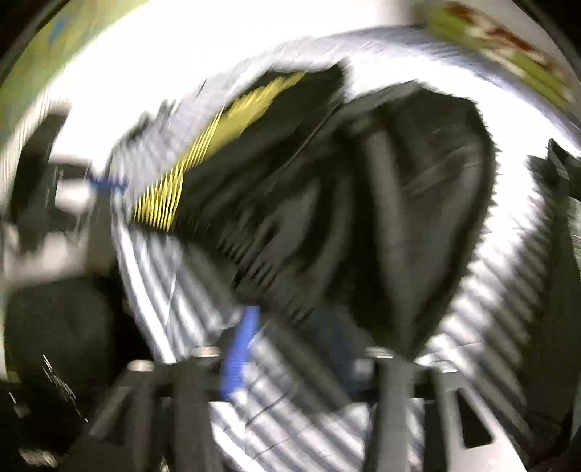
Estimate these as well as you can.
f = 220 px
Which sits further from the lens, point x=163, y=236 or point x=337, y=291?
Point x=163, y=236.
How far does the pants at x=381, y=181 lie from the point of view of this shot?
0.224 metres.
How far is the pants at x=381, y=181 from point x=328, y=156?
0.074 metres.
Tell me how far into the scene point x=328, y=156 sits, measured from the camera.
0.256 metres.
